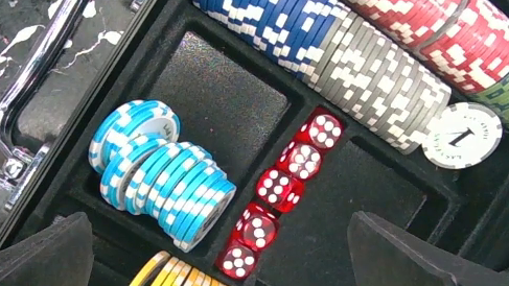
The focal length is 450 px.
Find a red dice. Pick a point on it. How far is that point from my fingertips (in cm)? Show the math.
Where the fingertips would meet: at (221, 220), depth ≈ 14.9 cm
Red dice: at (281, 189), depth ≈ 22.1 cm
Forward = object depth - fingertip depth = 22.1 - 14.9 = 7.2 cm
Right of the fingertips ≈ 2.8 cm
Down from the fingertips ≈ -0.6 cm
Straight-line distance = sqrt(forward^2 + right^2 + down^2) = sqrt(7.2^2 + 2.8^2 + (-0.6)^2) = 7.7 cm
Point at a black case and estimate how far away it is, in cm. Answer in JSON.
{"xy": [222, 105], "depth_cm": 23.2}
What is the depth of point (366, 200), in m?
0.253
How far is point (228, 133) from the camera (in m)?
0.235
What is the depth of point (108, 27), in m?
0.226
